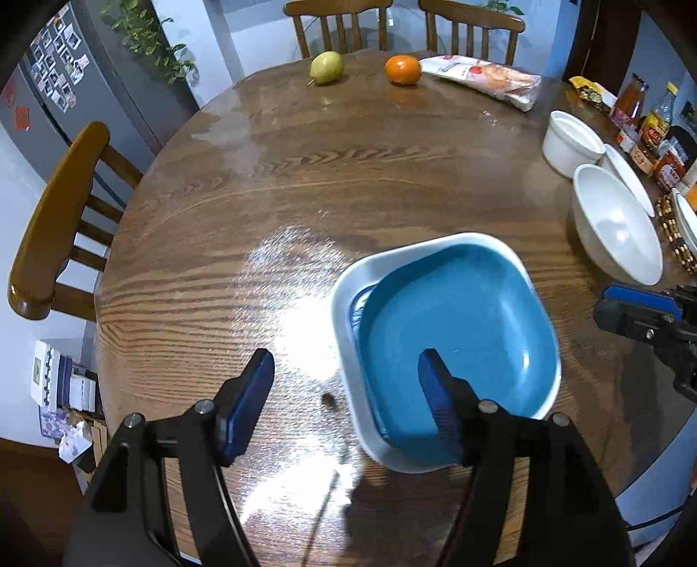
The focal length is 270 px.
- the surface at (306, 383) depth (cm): 18
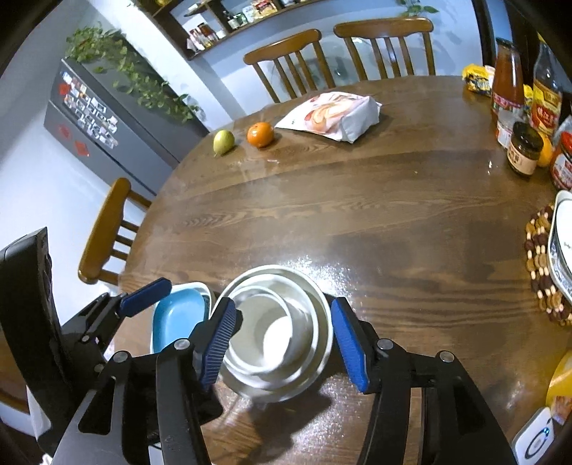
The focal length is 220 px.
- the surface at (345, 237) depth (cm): 28
